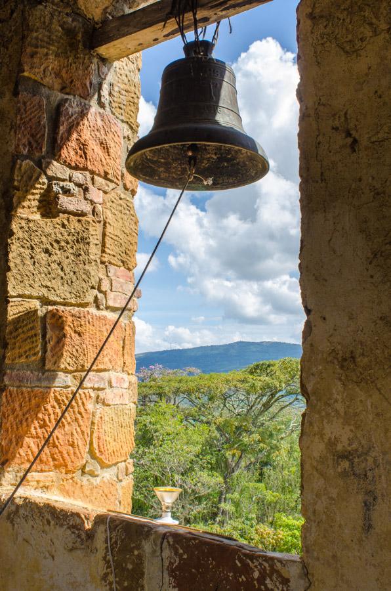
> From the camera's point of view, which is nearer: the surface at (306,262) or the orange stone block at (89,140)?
surface at (306,262)
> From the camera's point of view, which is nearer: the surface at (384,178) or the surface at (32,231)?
surface at (384,178)
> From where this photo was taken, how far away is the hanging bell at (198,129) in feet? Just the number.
9.5
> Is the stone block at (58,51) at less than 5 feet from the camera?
no
